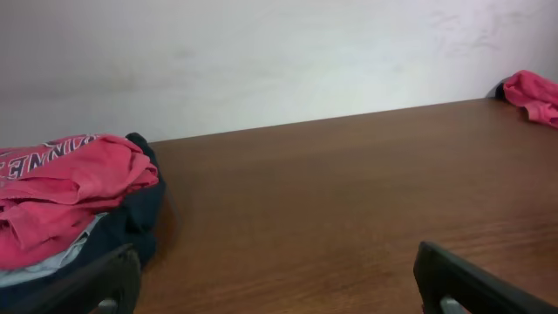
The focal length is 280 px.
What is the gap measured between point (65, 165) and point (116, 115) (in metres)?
0.288

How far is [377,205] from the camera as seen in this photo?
0.378 m

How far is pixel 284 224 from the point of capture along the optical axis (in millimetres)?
356

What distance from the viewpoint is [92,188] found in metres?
0.281

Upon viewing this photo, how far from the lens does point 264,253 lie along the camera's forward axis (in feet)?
1.042

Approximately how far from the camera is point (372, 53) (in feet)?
1.980

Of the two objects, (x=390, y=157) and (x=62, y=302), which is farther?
(x=390, y=157)

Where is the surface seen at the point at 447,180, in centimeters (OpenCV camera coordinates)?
(24.9, 3.5, 41.7)

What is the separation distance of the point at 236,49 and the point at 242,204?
317mm

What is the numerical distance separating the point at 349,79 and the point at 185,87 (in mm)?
348

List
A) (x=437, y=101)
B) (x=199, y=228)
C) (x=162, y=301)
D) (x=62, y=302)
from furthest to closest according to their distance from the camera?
(x=437, y=101) > (x=199, y=228) > (x=162, y=301) > (x=62, y=302)

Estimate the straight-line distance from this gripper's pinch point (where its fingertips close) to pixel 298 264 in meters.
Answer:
0.222

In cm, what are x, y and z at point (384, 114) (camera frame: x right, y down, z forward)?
(24.2, -9.9, 65.4)

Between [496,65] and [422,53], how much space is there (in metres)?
0.213

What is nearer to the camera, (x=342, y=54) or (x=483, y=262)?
(x=483, y=262)

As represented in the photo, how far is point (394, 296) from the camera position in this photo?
0.861 ft

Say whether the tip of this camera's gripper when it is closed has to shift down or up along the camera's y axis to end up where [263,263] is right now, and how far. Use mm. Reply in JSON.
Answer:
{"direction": "down", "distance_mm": 81}

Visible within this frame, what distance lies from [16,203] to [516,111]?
871 millimetres

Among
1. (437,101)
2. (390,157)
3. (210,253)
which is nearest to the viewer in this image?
(210,253)

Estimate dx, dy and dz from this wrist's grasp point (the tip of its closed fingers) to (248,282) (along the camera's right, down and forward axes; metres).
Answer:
(-0.030, 0.092, 0.191)

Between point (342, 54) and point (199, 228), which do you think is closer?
point (199, 228)

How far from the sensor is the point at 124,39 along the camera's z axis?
0.505 meters

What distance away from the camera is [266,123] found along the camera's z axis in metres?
0.634

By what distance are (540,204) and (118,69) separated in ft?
2.286

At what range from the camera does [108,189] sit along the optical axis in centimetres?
29.3

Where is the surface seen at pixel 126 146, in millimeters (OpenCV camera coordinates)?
(-208, -16, 383)

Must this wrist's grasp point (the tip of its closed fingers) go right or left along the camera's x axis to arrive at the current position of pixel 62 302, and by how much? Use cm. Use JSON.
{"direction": "left", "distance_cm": 4.7}
